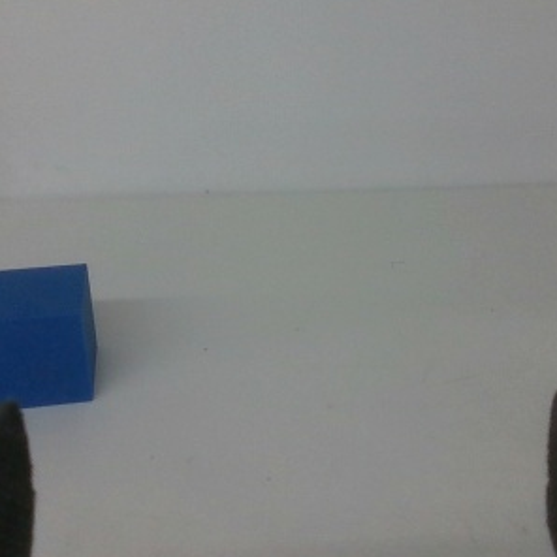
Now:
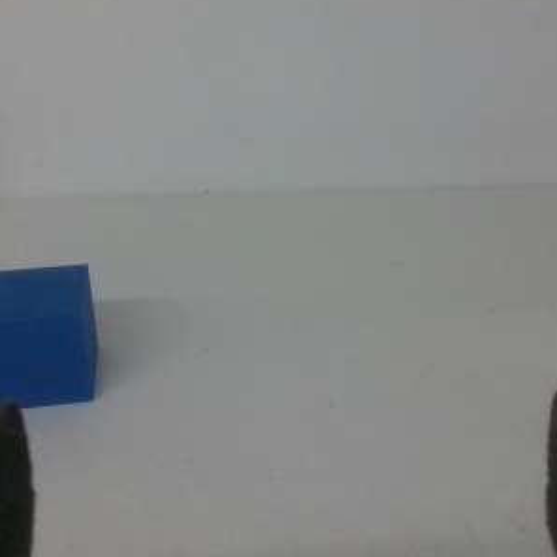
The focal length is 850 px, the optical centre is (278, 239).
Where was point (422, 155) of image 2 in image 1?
[421, 154]
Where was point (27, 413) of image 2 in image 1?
[26, 413]
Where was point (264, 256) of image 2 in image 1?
[263, 256]
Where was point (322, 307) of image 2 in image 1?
[322, 307]
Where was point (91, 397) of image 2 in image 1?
[90, 398]
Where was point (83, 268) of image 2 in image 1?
[82, 268]
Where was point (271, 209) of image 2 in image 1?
[271, 209]
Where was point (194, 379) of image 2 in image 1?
[194, 378]
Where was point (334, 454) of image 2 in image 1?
[333, 454]
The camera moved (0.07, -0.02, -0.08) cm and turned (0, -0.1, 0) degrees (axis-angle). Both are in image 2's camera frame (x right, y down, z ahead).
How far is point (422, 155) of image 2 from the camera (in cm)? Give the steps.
Same point in image 1: (421, 154)
Lens distortion: small
With the camera's turn undone = (421, 154) rotated by (0, 0.1, 0) degrees = (423, 154)
Disparity in x = 423 - 422 = 1 px, too small to triangulate
Depth by eye: about 64.4 cm
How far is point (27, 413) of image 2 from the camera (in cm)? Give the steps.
Same point in image 1: (26, 413)
Lens distortion: small
With the camera's turn undone = (26, 413) rotated by (0, 0.1, 0) degrees = (28, 413)
Disparity in x = 28 - 27 = 1 px, too small to triangulate
Depth by eye: about 42.3 cm
